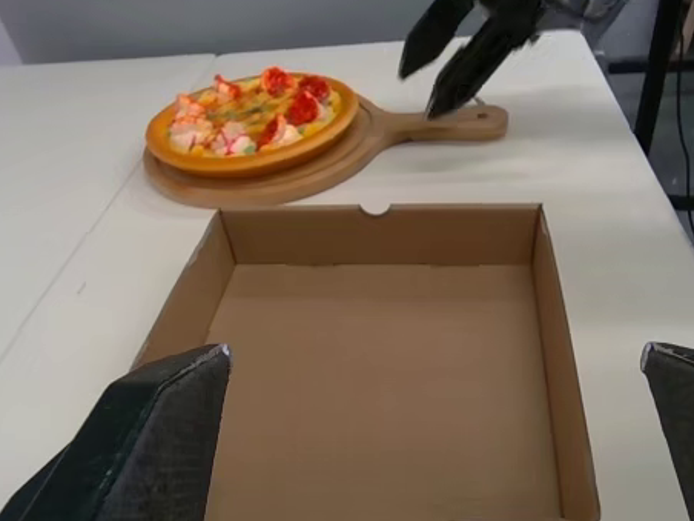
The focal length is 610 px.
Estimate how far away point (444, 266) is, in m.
0.380
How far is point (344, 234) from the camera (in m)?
0.368
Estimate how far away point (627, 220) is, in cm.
40.4
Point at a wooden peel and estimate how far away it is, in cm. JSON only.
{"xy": [375, 129], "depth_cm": 50.8}
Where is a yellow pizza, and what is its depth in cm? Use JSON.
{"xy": [266, 112], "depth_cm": 51.4}
